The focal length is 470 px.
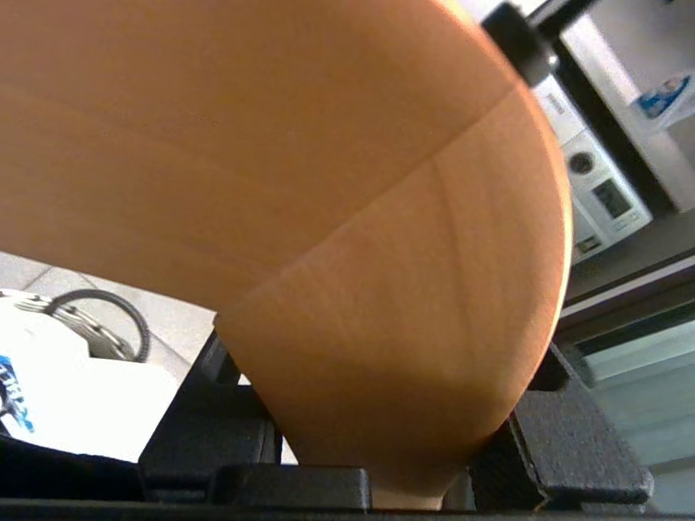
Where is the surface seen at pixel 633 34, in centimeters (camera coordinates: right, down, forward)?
(72.5, -57.5, 123.8)

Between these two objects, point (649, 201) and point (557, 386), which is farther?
point (649, 201)

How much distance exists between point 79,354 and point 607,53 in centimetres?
134.7

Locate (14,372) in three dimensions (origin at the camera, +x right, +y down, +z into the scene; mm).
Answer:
(-396, 133, 547)

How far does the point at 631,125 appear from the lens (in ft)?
3.925

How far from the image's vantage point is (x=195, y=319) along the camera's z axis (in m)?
1.075

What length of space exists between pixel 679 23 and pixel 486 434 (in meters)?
1.522

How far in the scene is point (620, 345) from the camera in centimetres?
128.1

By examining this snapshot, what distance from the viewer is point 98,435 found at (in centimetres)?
55.8

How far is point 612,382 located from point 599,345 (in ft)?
0.368

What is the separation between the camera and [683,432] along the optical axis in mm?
1224

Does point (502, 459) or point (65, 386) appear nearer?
point (502, 459)

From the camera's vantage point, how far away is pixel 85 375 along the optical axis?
22.75 inches

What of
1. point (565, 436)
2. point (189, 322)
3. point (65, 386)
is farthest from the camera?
point (189, 322)

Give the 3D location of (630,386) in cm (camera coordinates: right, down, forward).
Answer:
(75.5, 33.5, 129.0)

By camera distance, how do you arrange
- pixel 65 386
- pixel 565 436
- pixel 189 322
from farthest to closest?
1. pixel 189 322
2. pixel 65 386
3. pixel 565 436

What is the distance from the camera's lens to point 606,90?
4.003 feet

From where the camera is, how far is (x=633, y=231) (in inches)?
47.30

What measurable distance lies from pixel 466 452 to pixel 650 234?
137.6 centimetres

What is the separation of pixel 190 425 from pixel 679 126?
1.464 metres

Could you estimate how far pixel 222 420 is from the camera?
7.5cm

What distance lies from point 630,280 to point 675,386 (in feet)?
0.948

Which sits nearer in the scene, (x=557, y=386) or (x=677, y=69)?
(x=557, y=386)
